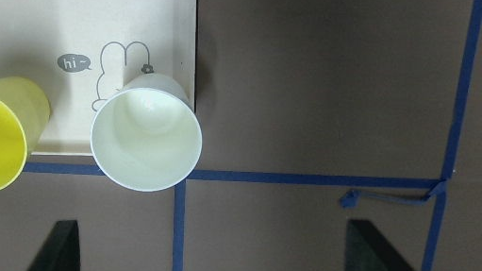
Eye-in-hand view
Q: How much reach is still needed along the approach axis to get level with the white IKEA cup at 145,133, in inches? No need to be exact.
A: ~9in
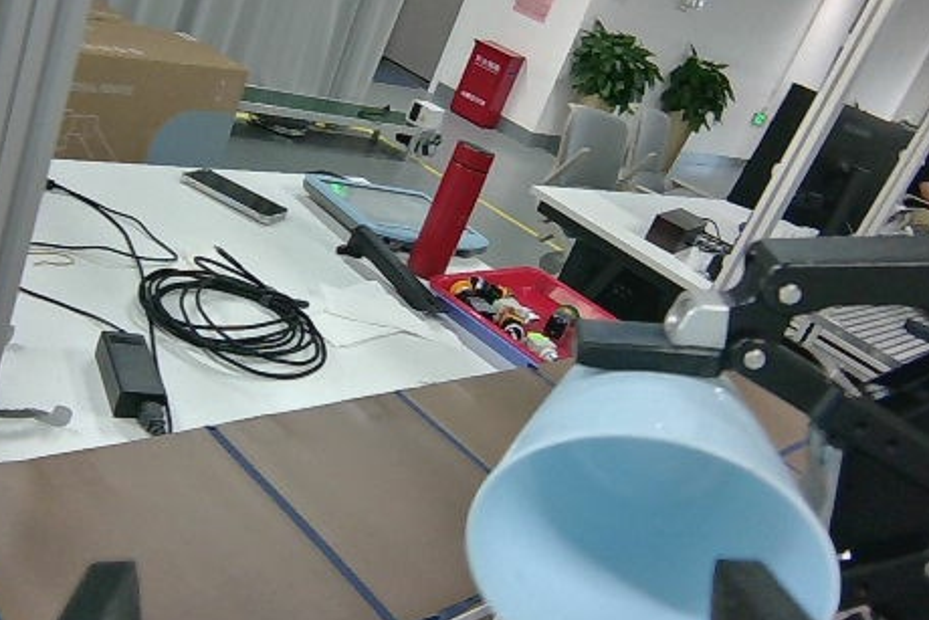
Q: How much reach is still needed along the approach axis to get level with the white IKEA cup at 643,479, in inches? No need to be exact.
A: ~4in
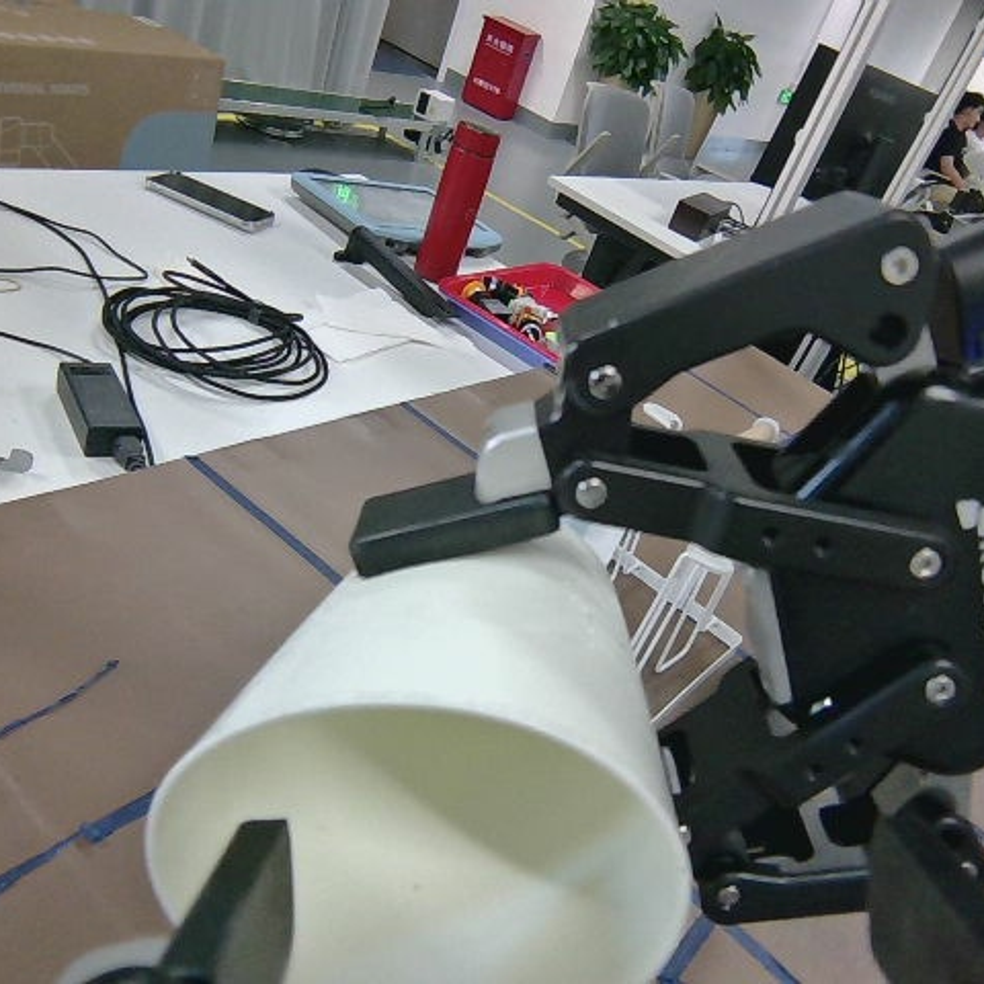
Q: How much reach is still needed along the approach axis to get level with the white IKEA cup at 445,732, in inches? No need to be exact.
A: ~1in
